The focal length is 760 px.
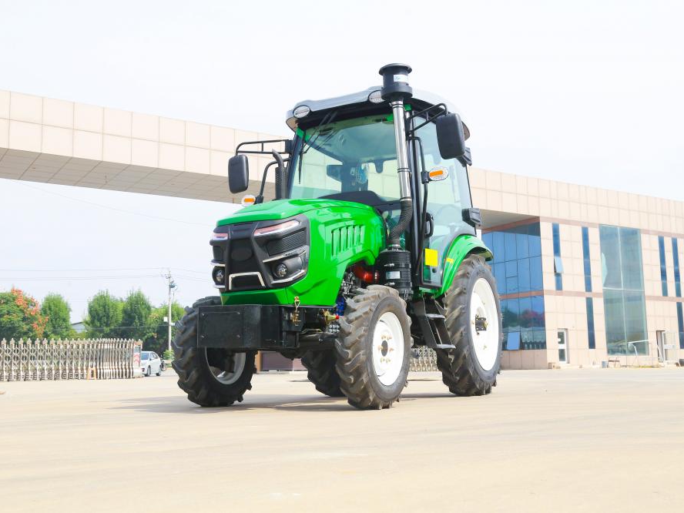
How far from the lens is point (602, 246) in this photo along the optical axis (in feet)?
132

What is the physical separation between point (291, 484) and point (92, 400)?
881 centimetres

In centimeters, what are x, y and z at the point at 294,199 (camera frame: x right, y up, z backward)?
(-51, 62, -825)

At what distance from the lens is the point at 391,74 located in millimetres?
7989

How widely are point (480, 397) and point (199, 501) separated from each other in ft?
21.3

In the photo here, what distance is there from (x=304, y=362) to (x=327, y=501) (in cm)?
707

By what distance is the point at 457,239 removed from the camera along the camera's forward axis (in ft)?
29.5

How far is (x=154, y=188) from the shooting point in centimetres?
2632

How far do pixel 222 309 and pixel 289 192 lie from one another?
82.0 inches

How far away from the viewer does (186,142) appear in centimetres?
2442

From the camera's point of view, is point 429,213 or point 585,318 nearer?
point 429,213

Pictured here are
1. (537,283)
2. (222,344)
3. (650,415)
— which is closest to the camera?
(650,415)

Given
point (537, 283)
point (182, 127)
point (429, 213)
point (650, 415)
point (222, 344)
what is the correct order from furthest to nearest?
1. point (537, 283)
2. point (182, 127)
3. point (429, 213)
4. point (222, 344)
5. point (650, 415)

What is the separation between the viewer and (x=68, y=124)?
2231cm

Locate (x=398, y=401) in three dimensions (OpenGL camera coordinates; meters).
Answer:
(0.59, -1.50, -7.86)

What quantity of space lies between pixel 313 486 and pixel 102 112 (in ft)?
72.0

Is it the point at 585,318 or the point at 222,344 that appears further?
the point at 585,318

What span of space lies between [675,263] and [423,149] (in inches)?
1554

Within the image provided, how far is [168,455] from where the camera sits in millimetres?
3939

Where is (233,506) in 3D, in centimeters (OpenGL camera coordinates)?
(-36, -84, -254)

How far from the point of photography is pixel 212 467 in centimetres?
343

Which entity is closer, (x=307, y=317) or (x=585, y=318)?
(x=307, y=317)

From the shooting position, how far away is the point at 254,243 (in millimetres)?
6986
